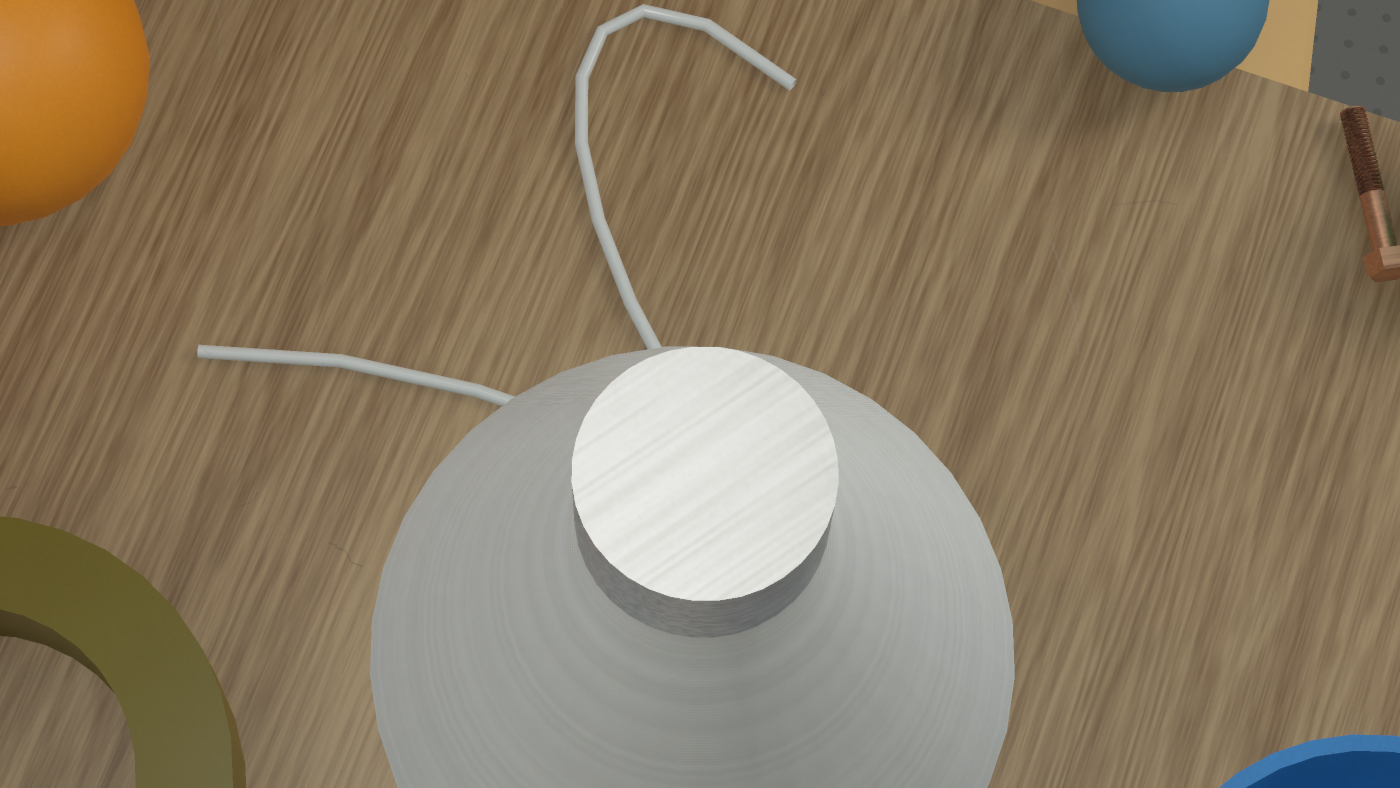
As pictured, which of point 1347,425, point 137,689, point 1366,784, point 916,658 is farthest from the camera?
point 1347,425

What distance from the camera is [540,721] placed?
1.243 ft

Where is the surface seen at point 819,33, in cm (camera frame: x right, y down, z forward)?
(2.8, -8.3, 70.5)

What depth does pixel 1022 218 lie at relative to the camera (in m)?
0.69

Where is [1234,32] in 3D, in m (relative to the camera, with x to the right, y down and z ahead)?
(0.117, -0.079, 0.670)

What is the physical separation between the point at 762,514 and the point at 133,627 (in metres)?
0.32

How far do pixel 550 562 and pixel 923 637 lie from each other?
52mm

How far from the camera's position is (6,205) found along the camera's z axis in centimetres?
64.9

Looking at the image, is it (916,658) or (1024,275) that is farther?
(1024,275)

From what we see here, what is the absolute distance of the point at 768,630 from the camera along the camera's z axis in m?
0.36

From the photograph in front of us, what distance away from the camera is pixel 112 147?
2.152ft

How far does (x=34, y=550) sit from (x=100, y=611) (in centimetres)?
2.0

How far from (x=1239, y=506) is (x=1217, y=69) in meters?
0.10

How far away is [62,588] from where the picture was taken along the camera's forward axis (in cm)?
63.2

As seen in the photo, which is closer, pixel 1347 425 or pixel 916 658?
pixel 916 658

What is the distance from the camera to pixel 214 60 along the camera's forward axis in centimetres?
69.9

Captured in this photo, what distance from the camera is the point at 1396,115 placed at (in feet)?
4.86
